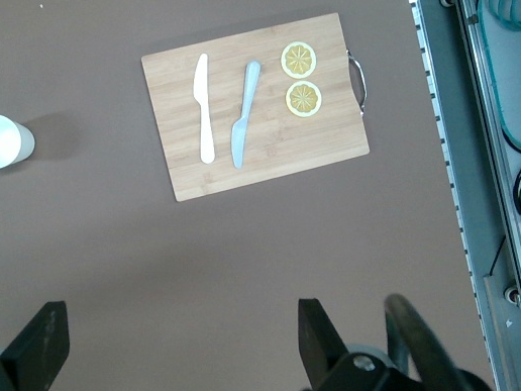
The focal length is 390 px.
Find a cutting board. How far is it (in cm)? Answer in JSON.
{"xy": [255, 107], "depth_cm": 62.6}
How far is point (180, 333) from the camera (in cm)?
64.1
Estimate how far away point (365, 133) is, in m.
0.640
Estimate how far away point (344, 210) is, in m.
0.651
